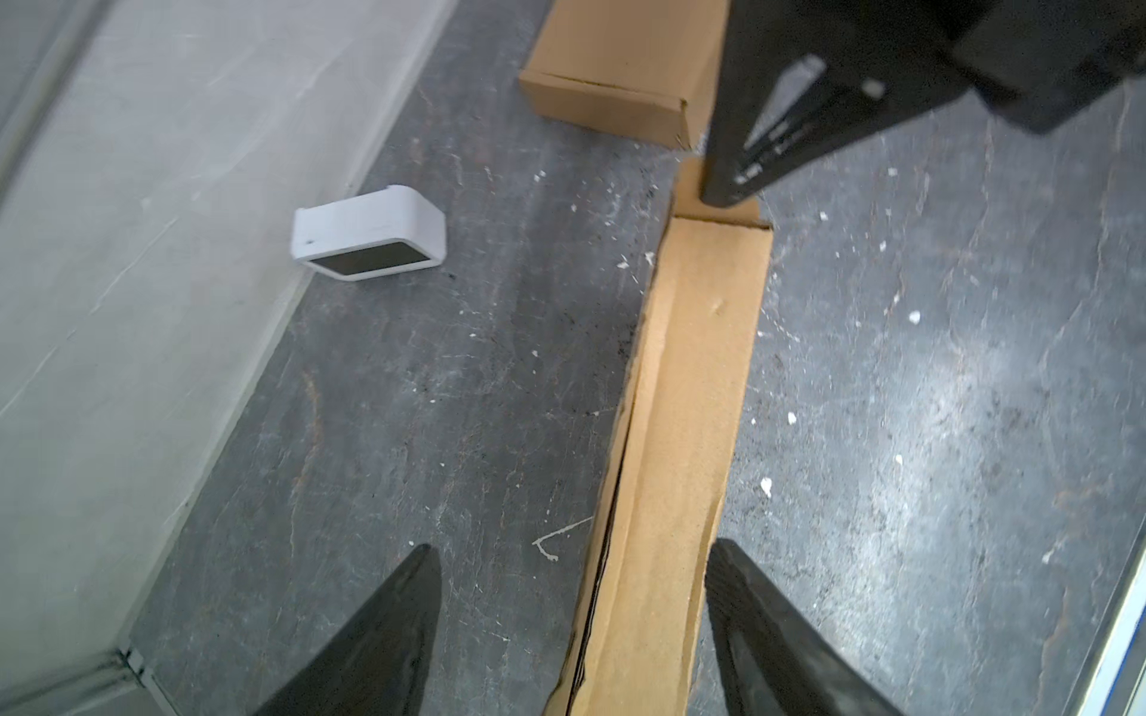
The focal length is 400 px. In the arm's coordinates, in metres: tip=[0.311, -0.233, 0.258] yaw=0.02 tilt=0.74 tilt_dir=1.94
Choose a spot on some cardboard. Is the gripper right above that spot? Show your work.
Cardboard: pixel (627, 669)
Spot straight below the gripper: (624, 511)
Error right in the image ≈ -0.002 m
Error up in the image ≈ -0.057 m
Image right, in the arm's axes = (cos(yaw), sin(yaw)) = (cos(0.02), sin(0.02)) = (1.000, 0.020)
Image up, in the arm's axes = (-sin(yaw), cos(yaw)) = (-0.020, 1.000)
Move = error right × image right + error up × image up = -0.002 × (1.000, 0.020) + (-0.057) × (-0.020, 1.000) = (-0.001, -0.057) m
Target = tip + move = (0.311, -0.233) + (-0.001, -0.057) = (0.310, -0.290) m
Length of the move = √((-0.001)² + (-0.057)²) = 0.057 m
Lined up (within 0.02 m)? 0.057 ≥ 0.02, so no
